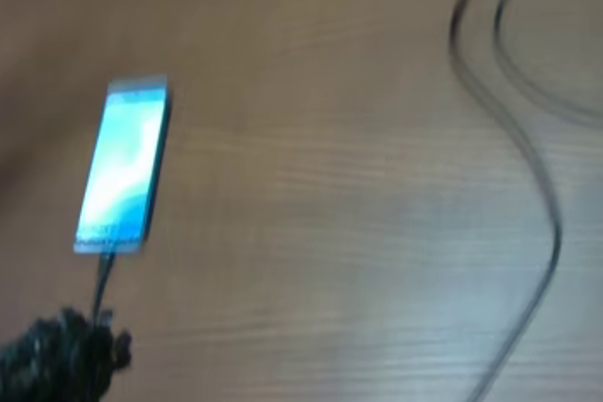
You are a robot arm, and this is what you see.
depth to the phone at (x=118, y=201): 53.2 cm
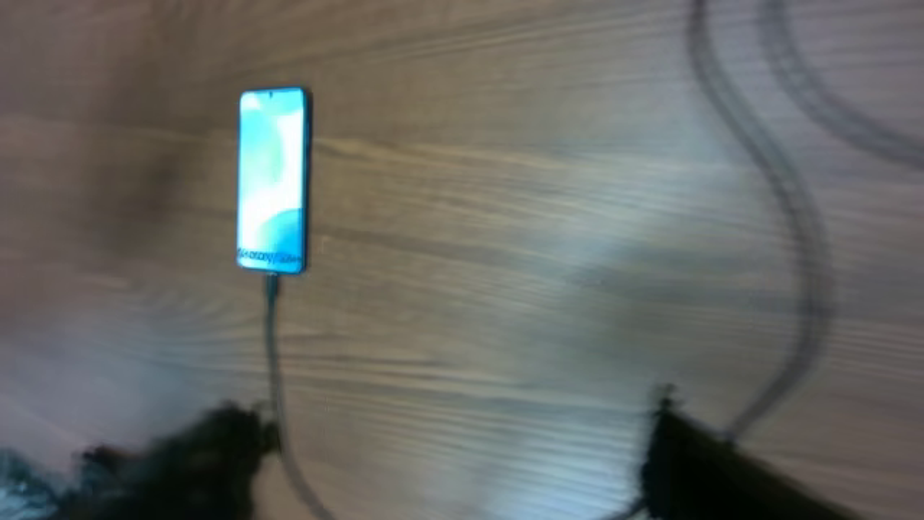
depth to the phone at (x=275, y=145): 40.6 cm
